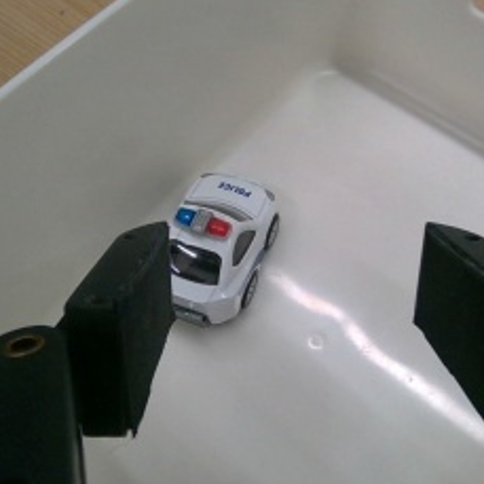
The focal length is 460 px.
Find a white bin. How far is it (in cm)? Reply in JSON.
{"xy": [339, 87], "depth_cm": 23.5}
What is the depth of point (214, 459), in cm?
17.1
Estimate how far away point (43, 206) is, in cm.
15.8
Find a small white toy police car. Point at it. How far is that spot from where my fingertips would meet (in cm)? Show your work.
Where the fingertips would meet: at (291, 256), depth ≈ 11.2 cm
Small white toy police car: at (227, 225), depth ≈ 16.5 cm
Forward = object depth - fingertip depth = 16.5 - 11.2 = 5.3 cm
Right of the fingertips ≈ -1.9 cm
Down from the fingertips ≈ -0.8 cm
Straight-line distance = √(forward² + right² + down²) = √(5.3² + (-1.9)² + (-0.8)²) = 5.7 cm
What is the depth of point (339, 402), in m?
0.176
